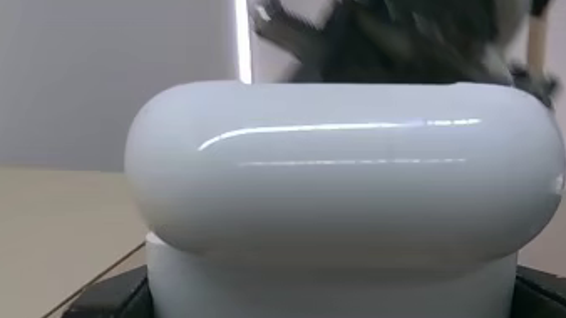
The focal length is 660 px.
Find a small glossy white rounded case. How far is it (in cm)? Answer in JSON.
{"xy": [340, 226], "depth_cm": 7.2}
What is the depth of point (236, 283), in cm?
8.6
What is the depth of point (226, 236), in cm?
7.3
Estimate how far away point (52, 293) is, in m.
0.504
